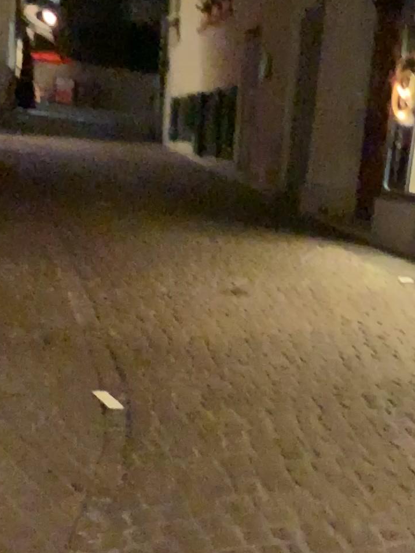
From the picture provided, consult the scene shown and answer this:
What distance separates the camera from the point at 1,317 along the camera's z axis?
469 centimetres

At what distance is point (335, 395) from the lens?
3859mm

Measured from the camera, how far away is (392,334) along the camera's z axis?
4838mm

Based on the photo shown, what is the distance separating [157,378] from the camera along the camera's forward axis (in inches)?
158

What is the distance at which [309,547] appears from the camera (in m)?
2.60

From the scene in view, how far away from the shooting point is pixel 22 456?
10.3 feet

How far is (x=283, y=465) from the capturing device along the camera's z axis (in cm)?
316

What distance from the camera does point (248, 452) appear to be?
3267 mm
